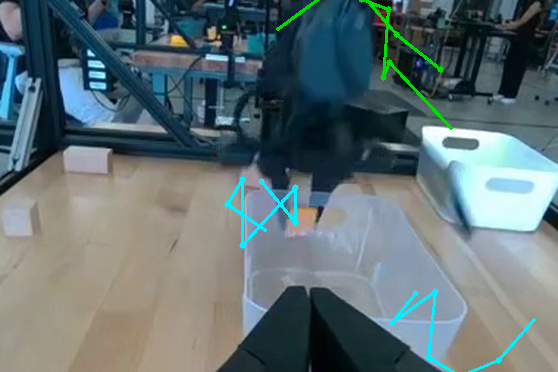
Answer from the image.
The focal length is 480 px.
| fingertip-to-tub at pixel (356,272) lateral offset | Right by 0.085 m |
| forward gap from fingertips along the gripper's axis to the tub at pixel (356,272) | 0.336 m |
